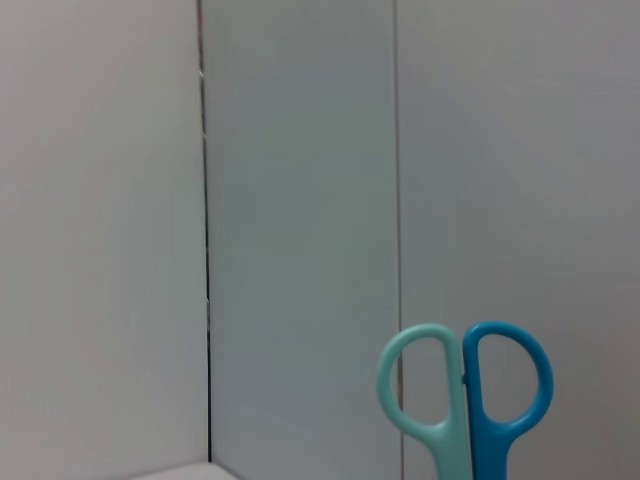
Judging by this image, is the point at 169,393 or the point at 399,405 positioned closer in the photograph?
the point at 399,405

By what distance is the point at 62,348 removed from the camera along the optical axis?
771 millimetres

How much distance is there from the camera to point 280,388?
2.407 ft

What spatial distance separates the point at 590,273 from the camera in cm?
41.5

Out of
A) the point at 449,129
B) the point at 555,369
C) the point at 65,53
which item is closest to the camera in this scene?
the point at 555,369

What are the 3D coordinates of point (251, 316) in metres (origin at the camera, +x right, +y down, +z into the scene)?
(-0.098, 0.098, 0.787)

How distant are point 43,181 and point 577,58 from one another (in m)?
0.623

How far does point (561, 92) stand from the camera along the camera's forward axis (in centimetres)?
43.0

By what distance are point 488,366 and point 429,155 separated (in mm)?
185

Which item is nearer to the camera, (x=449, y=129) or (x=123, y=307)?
(x=449, y=129)

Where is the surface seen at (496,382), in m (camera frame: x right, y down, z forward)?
(0.133, 0.110, 0.477)

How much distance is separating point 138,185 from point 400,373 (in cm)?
46.2

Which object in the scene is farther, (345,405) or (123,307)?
(123,307)

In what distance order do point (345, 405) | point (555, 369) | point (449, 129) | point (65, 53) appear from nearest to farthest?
point (555, 369), point (449, 129), point (345, 405), point (65, 53)

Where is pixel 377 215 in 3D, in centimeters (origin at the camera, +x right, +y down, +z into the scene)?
(4.9, -2.5, 58.7)

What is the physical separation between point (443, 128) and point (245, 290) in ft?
1.261

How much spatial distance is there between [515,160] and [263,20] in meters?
0.415

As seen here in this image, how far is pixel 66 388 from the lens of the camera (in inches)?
30.48

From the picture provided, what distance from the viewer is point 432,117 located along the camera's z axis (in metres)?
0.527

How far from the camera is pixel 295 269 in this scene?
70.4 cm

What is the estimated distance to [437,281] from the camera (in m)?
0.526

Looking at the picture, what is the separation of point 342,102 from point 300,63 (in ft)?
0.306

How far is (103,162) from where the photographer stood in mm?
799
